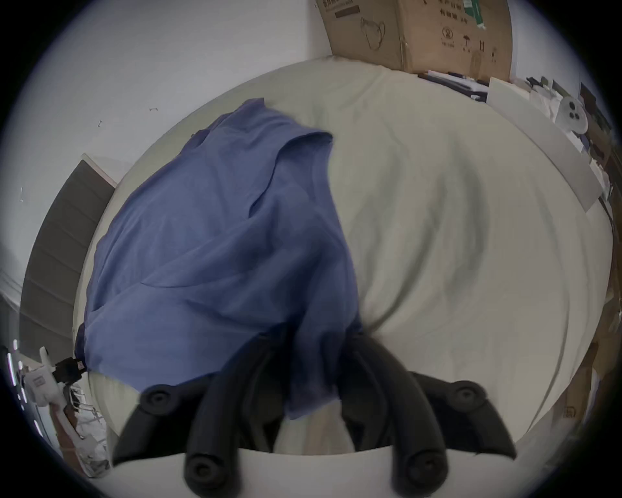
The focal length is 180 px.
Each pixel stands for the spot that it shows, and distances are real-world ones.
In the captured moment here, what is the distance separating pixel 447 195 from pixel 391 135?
74 mm

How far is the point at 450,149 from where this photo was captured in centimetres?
11.1

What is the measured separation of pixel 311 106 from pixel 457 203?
20.5cm

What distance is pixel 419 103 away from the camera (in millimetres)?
148

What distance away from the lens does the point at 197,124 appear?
13.60 inches

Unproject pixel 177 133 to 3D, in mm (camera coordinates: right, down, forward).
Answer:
(-416, -362, 401)

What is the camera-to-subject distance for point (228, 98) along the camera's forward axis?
376mm

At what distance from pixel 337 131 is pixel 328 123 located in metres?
0.026

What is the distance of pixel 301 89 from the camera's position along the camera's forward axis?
0.233m

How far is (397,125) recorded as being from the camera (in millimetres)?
136

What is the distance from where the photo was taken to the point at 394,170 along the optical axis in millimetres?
119

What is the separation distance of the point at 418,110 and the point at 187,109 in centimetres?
103.5

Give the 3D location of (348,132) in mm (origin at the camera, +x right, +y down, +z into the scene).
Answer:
(35, -109, 147)

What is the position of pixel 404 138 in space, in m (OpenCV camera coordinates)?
(0.080, -0.095, 0.127)

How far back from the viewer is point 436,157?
112mm

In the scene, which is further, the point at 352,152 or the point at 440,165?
the point at 352,152

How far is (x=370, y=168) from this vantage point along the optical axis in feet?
0.417

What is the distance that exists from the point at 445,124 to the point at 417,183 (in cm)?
10.1

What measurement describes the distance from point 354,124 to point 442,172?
0.095 meters
